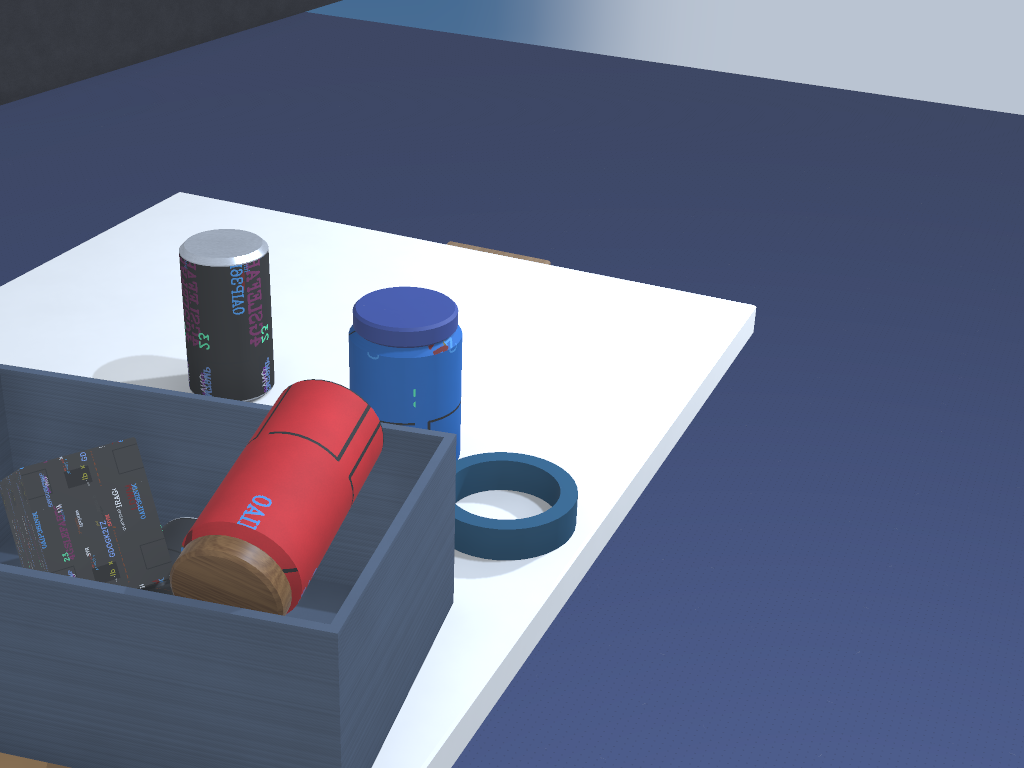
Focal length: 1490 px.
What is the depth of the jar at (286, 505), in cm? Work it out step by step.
True size ~ 6.3 cm
Endpoints: (228, 473), (335, 533)
Apparent size = sqrt((335 - 228)**2 + (533 - 473)**2) = 123 px
Distance from the camera = focal length * true size / apparent size = 1490 * 6.3 / 123 = 76.3 cm
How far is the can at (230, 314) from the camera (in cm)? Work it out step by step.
True size ~ 6.4 cm
Endpoints: (184, 317), (271, 313)
Apparent size = sqrt((271 - 184)**2 + (317 - 313)**2) = 87 px
Distance from the camera = focal length * true size / apparent size = 1490 * 6.4 / 87 = 109.6 cm
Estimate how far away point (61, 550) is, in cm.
79.7
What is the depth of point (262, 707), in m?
0.734
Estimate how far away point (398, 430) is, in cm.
87.6
